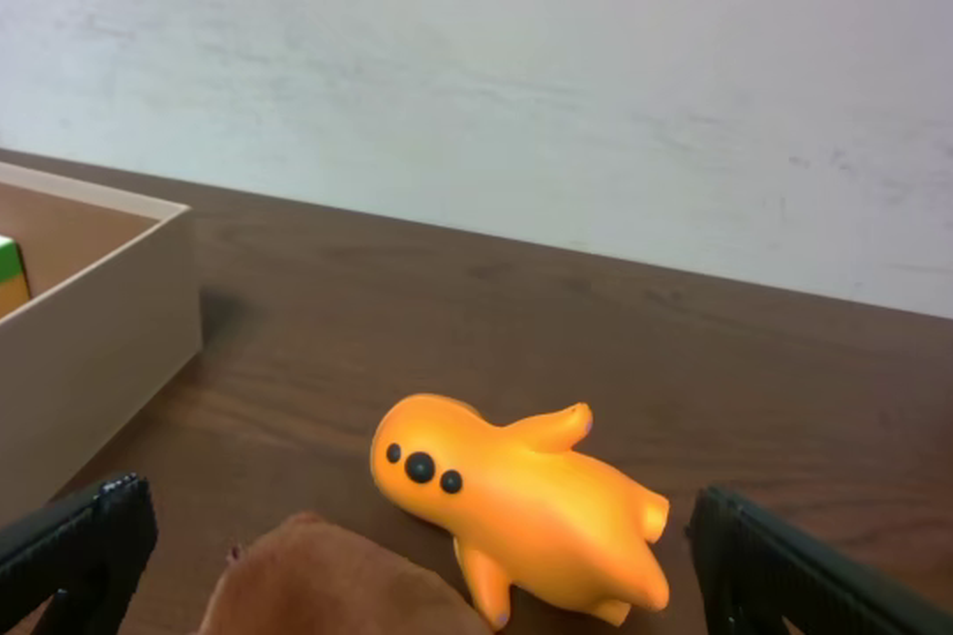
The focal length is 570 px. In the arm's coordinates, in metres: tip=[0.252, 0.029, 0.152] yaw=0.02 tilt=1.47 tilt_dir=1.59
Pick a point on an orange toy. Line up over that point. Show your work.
Orange toy: at (549, 517)
Going straight down, the gripper lands: below the image
Offset right in the image ≈ 0.063 m
Offset up in the image ≈ 0.098 m
Image right, in the arm's axes = (cos(yaw), sin(yaw)) = (cos(0.02), sin(0.02)) = (1.000, 0.020)
Image up, in the arm's axes = (-sin(yaw), cos(yaw)) = (-0.020, 1.000)
Move = offset right · image right + offset up · image up = 0.063 · (1.000, 0.020) + 0.098 · (-0.020, 1.000) = (0.061, 0.099) m
Goal = tip + move = (0.252, 0.029) + (0.061, 0.099) = (0.313, 0.128) m
Distance to move = √(0.061² + 0.099²) = 0.116 m
Lined up already (within 0.02 m)? 0.116 ≥ 0.02, so no
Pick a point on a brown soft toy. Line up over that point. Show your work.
Brown soft toy: at (313, 582)
Going straight down, the gripper lands: below the image
Offset right in the image ≈ -0.028 m
Offset up in the image ≈ 0.056 m
Image right, in the arm's axes = (cos(yaw), sin(yaw)) = (cos(0.02), sin(0.02)) = (1.000, 0.020)
Image up, in the arm's axes = (-sin(yaw), cos(yaw)) = (-0.020, 1.000)
Move = offset right · image right + offset up · image up = -0.028 · (1.000, 0.020) + 0.056 · (-0.020, 1.000) = (-0.029, 0.055) m
Goal = tip + move = (0.252, 0.029) + (-0.029, 0.055) = (0.223, 0.084) m
Distance to move = √((-0.029)² + 0.055²) = 0.062 m
Lined up already (within 0.02 m)? 0.062 ≥ 0.02, so no
